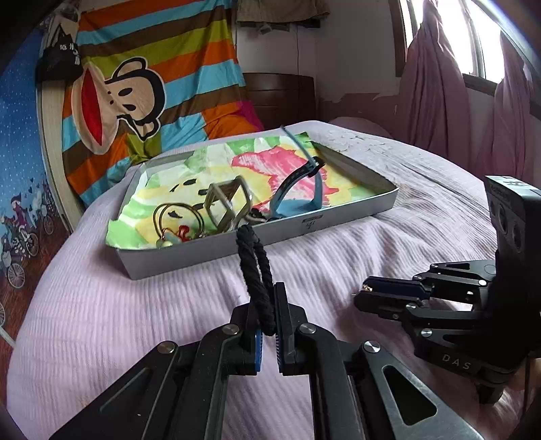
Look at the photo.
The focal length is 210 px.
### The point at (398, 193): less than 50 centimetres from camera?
yes

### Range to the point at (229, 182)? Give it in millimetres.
178 millimetres

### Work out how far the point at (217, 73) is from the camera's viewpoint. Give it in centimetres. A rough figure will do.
108 centimetres

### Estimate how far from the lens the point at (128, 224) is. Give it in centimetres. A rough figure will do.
19 centimetres

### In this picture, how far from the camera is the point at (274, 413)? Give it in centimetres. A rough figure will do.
8 centimetres

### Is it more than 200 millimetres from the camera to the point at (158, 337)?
no

